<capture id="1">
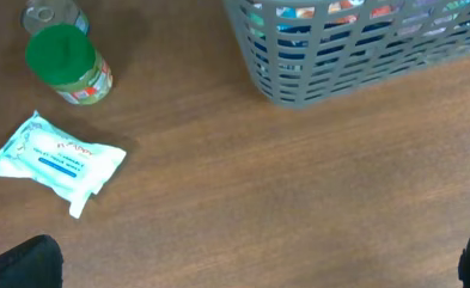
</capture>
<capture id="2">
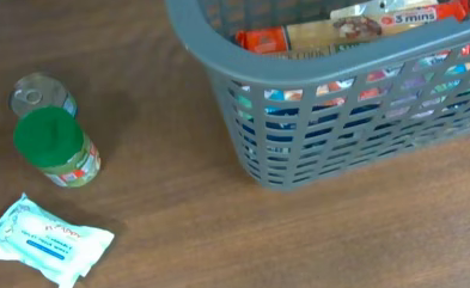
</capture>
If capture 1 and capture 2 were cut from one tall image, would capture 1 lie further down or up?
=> down
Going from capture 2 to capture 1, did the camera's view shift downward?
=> yes
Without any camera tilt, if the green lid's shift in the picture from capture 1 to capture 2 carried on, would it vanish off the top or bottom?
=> bottom
